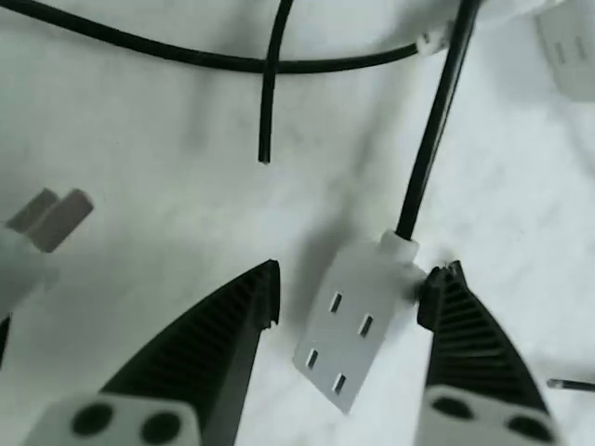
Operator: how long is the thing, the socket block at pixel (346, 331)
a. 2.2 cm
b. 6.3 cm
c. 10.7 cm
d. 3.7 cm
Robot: b
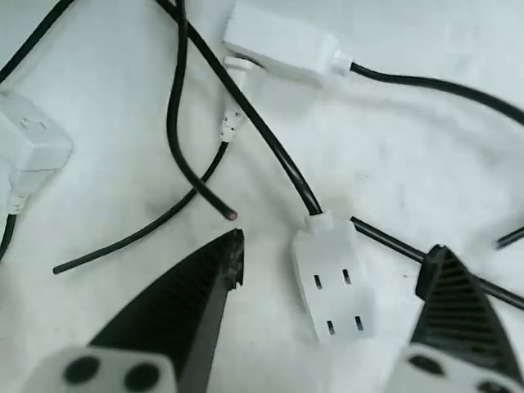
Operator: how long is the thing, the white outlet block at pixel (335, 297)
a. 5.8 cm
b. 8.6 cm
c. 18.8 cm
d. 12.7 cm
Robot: a
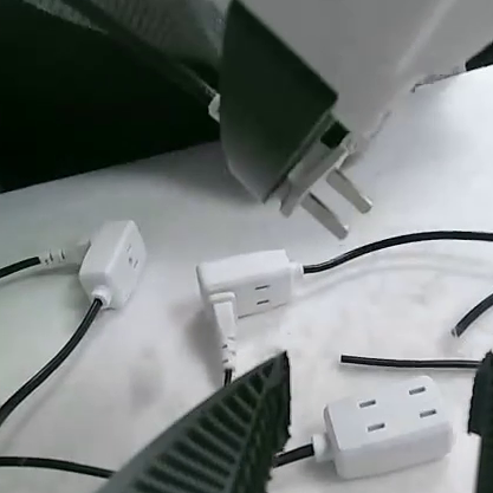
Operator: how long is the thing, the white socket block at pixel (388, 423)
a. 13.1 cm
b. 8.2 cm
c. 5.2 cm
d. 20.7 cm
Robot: c
